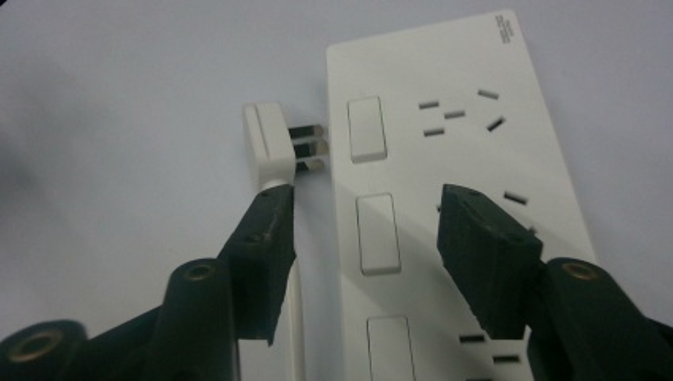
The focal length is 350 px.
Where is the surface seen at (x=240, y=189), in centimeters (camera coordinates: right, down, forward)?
(-4.9, 0.0, 17.8)

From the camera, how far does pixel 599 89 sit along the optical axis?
154 millimetres

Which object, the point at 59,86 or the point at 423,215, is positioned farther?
the point at 59,86

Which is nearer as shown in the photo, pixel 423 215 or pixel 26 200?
pixel 423 215

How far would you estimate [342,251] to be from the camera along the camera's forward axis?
0.422ft

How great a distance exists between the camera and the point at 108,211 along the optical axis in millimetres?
192

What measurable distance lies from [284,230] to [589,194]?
129 millimetres

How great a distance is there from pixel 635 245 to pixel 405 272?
0.090 meters

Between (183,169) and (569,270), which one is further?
(183,169)

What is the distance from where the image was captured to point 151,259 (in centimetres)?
17.5

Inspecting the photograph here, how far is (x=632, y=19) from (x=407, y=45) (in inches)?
4.29

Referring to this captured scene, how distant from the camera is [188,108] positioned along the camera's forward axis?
206mm

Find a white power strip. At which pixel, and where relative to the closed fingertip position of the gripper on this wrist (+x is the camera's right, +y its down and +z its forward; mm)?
(453,159), offset (36, -18, 18)

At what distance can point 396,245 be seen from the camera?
0.124 m

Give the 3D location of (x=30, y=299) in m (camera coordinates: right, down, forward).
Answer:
(-0.163, 0.059, 0.184)

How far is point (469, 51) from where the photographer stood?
147 mm

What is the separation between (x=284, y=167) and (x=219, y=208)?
0.186 feet

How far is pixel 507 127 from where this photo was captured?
0.428 ft
